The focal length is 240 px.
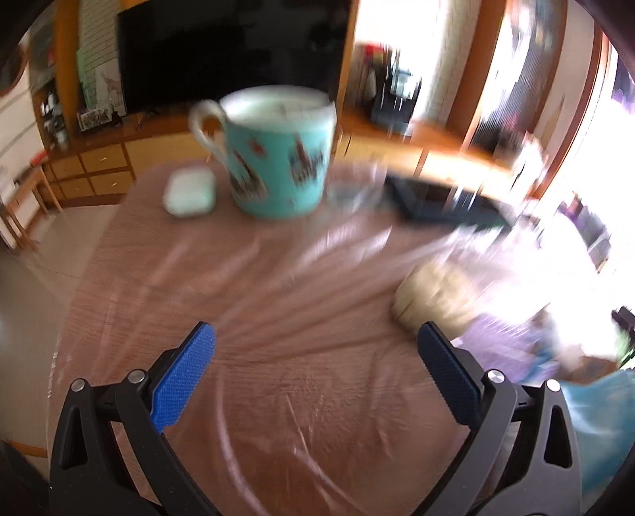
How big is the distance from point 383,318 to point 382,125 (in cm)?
119.3

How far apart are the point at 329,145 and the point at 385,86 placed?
3.575 feet

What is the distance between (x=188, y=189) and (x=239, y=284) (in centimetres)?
9.7

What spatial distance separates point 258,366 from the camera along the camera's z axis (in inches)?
4.70

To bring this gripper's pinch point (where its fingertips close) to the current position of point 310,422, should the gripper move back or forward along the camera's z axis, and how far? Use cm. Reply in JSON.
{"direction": "back", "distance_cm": 2.7}

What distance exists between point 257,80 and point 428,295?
4.231ft

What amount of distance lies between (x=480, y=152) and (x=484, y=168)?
28.2cm

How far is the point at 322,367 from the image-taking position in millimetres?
124

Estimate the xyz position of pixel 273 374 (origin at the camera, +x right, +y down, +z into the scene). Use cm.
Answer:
(-2.2, 6.1, 11.8)

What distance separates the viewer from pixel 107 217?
17.1 centimetres

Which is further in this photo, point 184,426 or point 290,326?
point 290,326

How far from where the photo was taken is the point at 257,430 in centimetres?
9.7

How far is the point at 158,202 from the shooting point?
190 mm

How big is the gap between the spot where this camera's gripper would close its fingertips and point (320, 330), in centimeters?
1.0

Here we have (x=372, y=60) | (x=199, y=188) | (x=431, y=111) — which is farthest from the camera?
(x=431, y=111)

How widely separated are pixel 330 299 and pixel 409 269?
6.7 centimetres

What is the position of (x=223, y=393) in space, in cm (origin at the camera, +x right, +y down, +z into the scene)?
(-4.8, 7.0, 10.7)

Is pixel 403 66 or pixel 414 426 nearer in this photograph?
pixel 414 426

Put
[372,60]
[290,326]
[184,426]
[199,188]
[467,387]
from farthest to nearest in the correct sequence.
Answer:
[372,60] → [199,188] → [290,326] → [184,426] → [467,387]

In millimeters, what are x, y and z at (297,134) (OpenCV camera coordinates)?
(-10, -75, 134)

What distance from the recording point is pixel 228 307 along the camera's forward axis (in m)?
0.14

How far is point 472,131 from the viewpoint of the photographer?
3.772ft

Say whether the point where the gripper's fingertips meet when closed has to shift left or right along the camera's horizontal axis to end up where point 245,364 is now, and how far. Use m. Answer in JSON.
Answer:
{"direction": "left", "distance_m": 0.037}

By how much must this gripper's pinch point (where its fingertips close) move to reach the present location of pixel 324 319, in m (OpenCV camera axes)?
(0.005, 0.001, 0.011)

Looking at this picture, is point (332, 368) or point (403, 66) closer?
point (332, 368)

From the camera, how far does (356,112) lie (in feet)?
4.00

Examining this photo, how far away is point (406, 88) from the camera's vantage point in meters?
0.89
